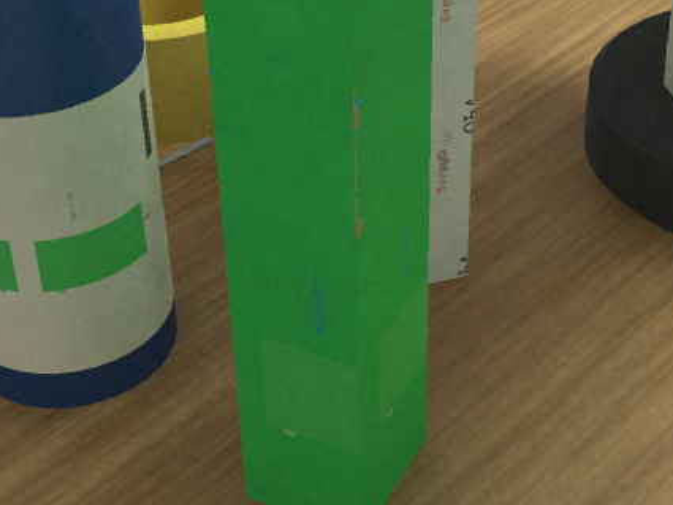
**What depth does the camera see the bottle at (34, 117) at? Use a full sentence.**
Along the camera's viewing axis, the bottle at (34, 117) is 39.2 centimetres out.

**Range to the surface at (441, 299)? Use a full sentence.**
The scene depth at the surface at (441, 299) is 49.4 centimetres.

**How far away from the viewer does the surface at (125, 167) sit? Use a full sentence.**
The camera is separated from the surface at (125, 167) by 41.9 centimetres.

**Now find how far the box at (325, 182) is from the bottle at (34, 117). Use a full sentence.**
The Euclidean distance from the bottle at (34, 117) to the box at (325, 182) measures 9.8 centimetres.

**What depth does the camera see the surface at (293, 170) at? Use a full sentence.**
The distance between the lens and the surface at (293, 170) is 34.1 centimetres.

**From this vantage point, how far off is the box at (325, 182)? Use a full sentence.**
The camera is separated from the box at (325, 182) by 33.9 centimetres.

